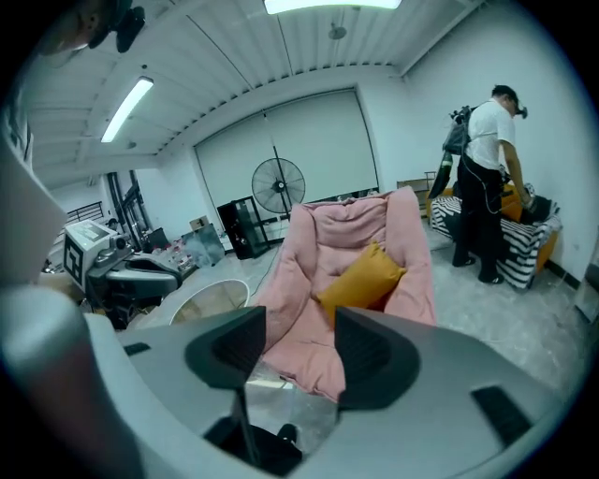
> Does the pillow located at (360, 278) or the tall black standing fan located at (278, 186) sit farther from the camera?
the tall black standing fan
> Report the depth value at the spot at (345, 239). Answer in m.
0.67 m
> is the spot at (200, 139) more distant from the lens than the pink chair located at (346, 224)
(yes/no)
yes
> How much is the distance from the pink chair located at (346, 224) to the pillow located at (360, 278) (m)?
0.28 m
